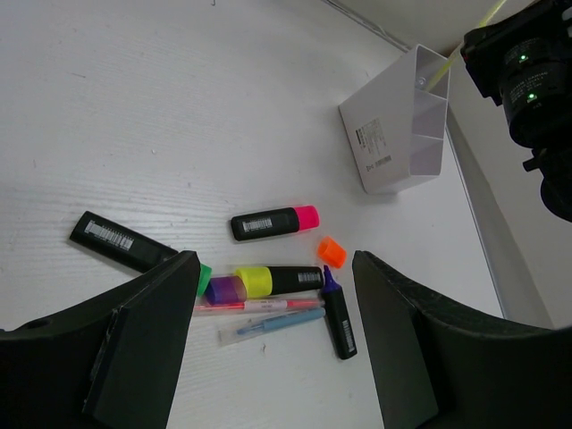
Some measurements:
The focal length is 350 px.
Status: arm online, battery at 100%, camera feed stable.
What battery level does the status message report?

The battery level is 100%.

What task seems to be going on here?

Sorting or tidying up markers and pens

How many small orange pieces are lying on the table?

There is one small orange piece on the table.

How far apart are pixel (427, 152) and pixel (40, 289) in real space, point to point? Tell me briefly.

Approximately 18.4 inches.

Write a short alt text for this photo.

Colourful markers and pens lie on a pale table between two dark gripper fingers, with a white container near the top right.

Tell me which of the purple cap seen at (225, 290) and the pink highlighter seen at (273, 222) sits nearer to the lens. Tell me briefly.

It's the purple cap.

